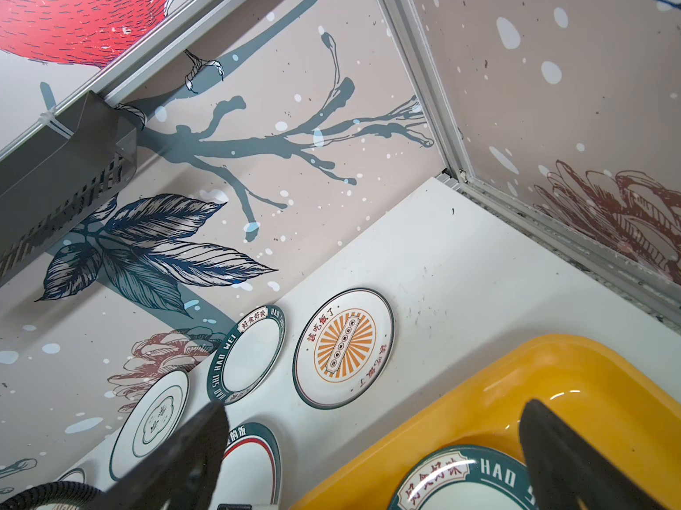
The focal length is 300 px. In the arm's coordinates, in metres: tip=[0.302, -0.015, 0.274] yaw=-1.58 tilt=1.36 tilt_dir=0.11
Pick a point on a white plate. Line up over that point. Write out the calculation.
White plate: at (345, 343)
Where the gripper would land: below the picture
Offset right in the picture ~ -0.194 m
Offset up in the picture ~ 0.220 m
Picture right, in the arm's axes = (cos(yaw), sin(yaw)) = (cos(-1.58), sin(-1.58)) = (-0.009, -1.000)
Picture up, in the arm's axes = (-sin(yaw), cos(yaw)) = (1.000, -0.009)
Move = offset right * picture right + offset up * picture up = -0.194 * (-0.009, -1.000) + 0.220 * (1.000, -0.009) = (0.222, 0.192) m
New position = tip + move = (0.302, -0.015) + (0.222, 0.192) = (0.524, 0.177) m
Length of the move = sqrt(0.222**2 + 0.192**2) = 0.294 m
Lined up before the move (within 0.02 m)? 0.294 >= 0.02, so no
